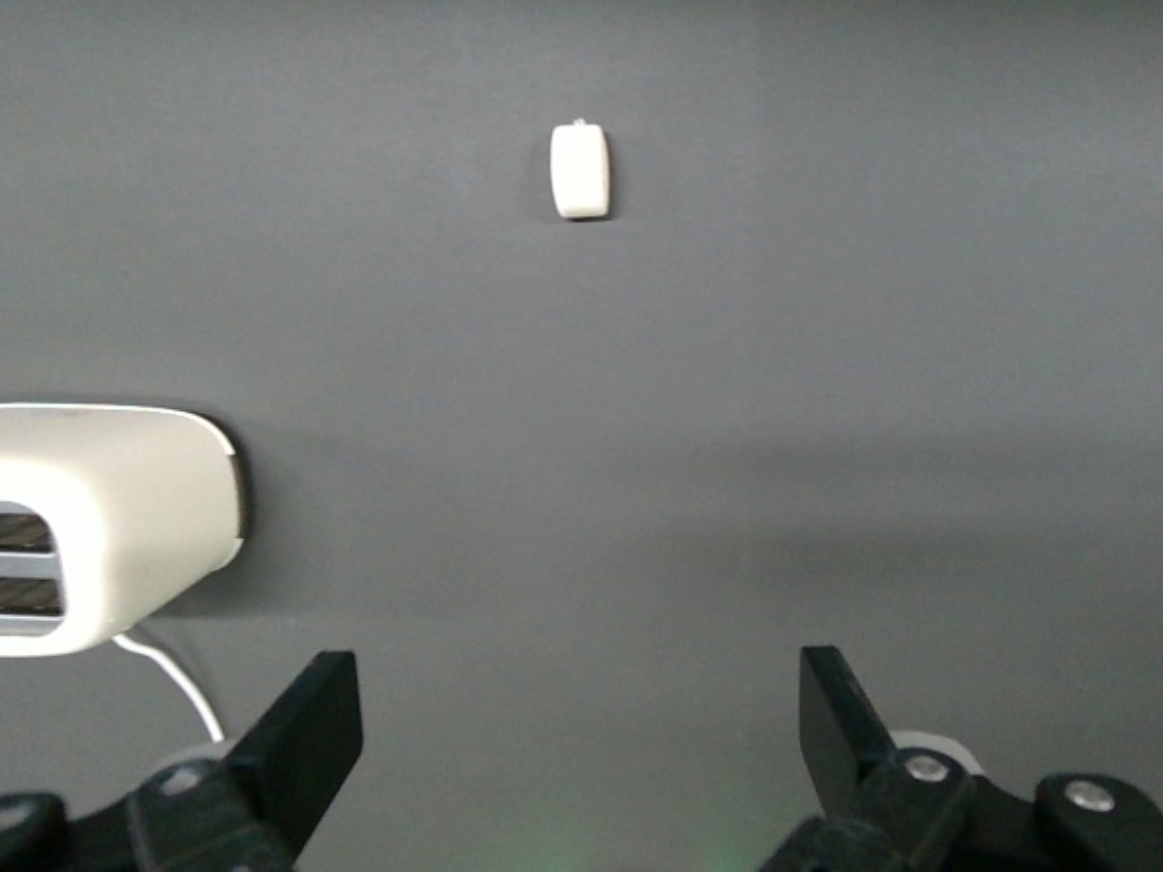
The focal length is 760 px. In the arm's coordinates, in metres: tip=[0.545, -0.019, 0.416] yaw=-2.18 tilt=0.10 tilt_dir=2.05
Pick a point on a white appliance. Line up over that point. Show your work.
White appliance: at (147, 512)
Going straight down, the gripper lands at: (642, 396)
Gap right in the picture ≈ -0.317 m
Gap up in the picture ≈ -0.051 m
Picture right, in the arm's axes = (cos(yaw), sin(yaw)) = (cos(-2.18), sin(-2.18)) = (-0.572, -0.820)
Picture up, in the arm's axes = (-sin(yaw), cos(yaw)) = (0.820, -0.572)
Move = gap right × picture right + gap up × picture up = -0.317 × (-0.572, -0.820) + (-0.051) × (0.820, -0.572) = (0.140, 0.289) m
Target = tip + move = (0.545, -0.019) + (0.140, 0.289) = (0.685, 0.270) m
Length of the move = √(0.140² + 0.289²) = 0.321 m
Already lined up (within 0.02 m)? 0.321 ≥ 0.02, so no
